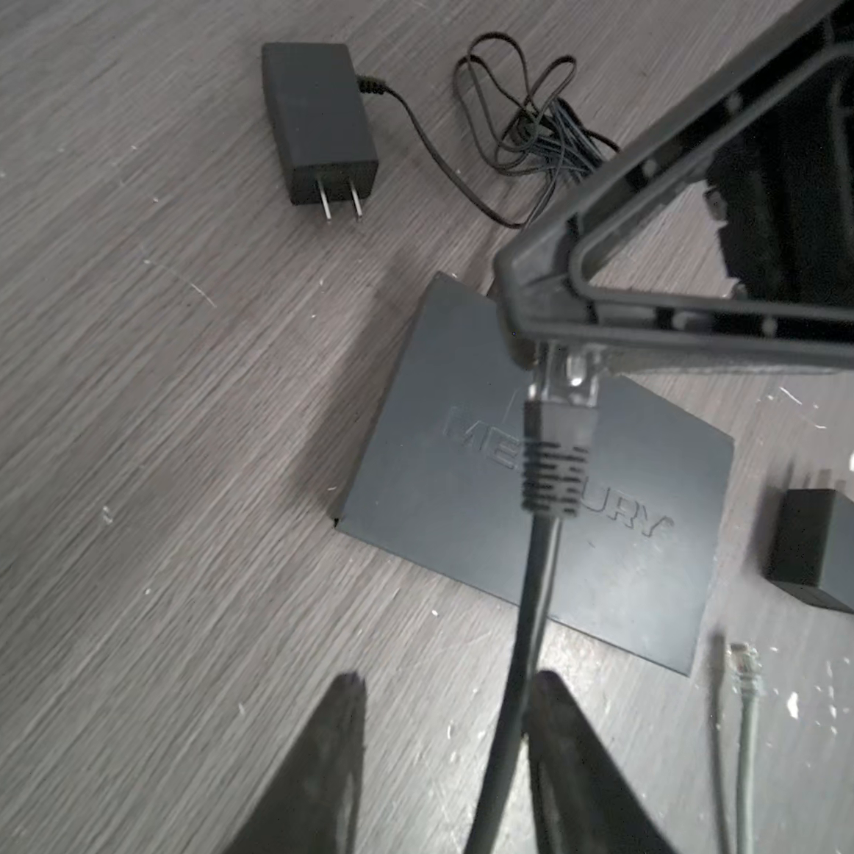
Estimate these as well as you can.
In the direction the fingers point, how far is the plug at column 310, row 78 ahead of the jaws?
Answer:
About 169 millimeters.
Where is the plug at column 310, row 78 left-right relative to the gripper fingers, and how far?
Answer:
49 millimeters to the left.
